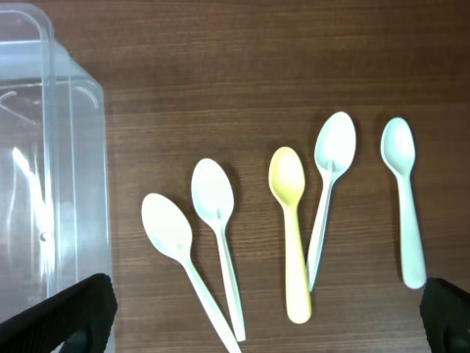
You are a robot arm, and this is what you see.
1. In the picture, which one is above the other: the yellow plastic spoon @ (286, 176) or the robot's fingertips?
the yellow plastic spoon @ (286, 176)
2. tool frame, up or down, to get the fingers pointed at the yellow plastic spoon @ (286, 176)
down
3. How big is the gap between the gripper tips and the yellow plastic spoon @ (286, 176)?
20.3 cm
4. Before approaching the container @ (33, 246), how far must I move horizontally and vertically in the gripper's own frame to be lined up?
left: 21.3 cm, down: 10.6 cm
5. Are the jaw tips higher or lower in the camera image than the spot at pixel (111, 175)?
lower
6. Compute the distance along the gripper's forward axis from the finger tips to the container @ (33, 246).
16.0 cm
